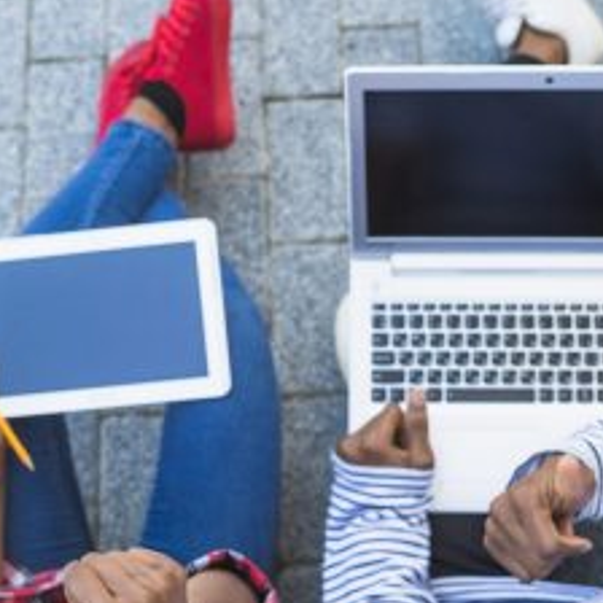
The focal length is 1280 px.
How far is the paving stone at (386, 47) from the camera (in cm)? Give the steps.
Opposite edges: (341, 45), (420, 42)
Actual size ≈ 21.2 cm
Size in the image = sqrt((420 - 341)^2 + (45 - 42)^2) = 79 px
Distance = focal length * actual size / size in the image = 1280 * 21.2 / 79 = 343.5 cm
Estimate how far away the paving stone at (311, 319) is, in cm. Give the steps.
Opposite edges: (310, 244), (305, 393)
Actual size ≈ 37.7 cm
Size in the image = sqrt((310 - 305)^2 + (393 - 244)^2) = 149 px
Distance = focal length * actual size / size in the image = 1280 * 37.7 / 149 = 323.9 cm
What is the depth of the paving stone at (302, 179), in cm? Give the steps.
Opposite edges: (303, 99), (310, 241)
Actual size ≈ 36.9 cm
Size in the image = sqrt((310 - 303)^2 + (241 - 99)^2) = 142 px
Distance = focal length * actual size / size in the image = 1280 * 36.9 / 142 = 332.6 cm
